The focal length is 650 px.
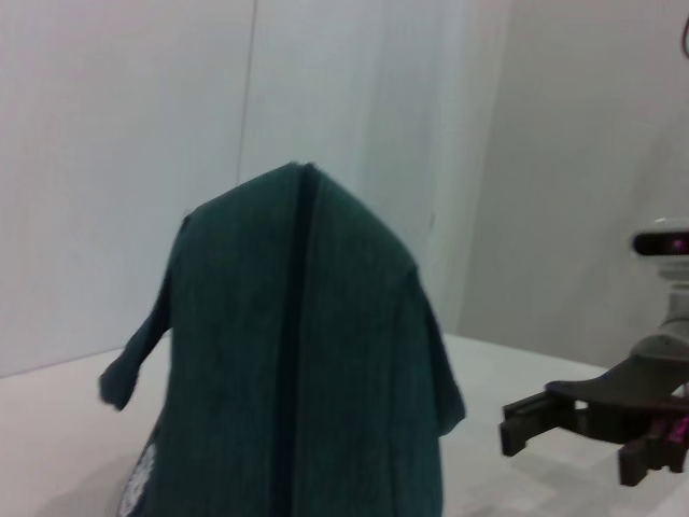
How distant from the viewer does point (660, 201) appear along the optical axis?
1477 mm

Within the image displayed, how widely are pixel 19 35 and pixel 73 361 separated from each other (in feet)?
0.962

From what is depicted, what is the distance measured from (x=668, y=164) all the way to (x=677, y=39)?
26.7 centimetres

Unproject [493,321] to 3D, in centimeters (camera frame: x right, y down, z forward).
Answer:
(38.9, 15.0, 164.3)

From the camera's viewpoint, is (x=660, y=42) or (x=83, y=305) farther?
(x=660, y=42)

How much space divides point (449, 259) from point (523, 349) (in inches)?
12.31

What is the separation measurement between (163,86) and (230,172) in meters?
0.147

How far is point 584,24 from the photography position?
1.489 m

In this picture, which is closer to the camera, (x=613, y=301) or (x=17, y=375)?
(x=17, y=375)

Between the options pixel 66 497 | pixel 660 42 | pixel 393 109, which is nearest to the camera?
pixel 66 497

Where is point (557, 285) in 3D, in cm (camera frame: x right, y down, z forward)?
(52.4, 5.8, 157.6)

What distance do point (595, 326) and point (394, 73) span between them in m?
0.835

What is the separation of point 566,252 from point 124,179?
119.5cm

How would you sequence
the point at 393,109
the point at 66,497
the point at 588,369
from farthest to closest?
the point at 393,109
the point at 588,369
the point at 66,497

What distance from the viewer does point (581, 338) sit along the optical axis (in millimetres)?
1559

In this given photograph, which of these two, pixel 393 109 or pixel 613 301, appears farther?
pixel 613 301

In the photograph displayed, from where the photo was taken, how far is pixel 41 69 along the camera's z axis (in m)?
0.525

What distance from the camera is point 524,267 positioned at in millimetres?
1601

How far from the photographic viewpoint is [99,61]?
1.870 ft

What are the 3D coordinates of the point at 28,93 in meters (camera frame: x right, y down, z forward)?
(-0.243, -0.132, 0.521)

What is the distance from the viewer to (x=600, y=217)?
152.7cm

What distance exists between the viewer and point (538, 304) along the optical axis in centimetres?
159.6

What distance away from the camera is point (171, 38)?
25.01 inches
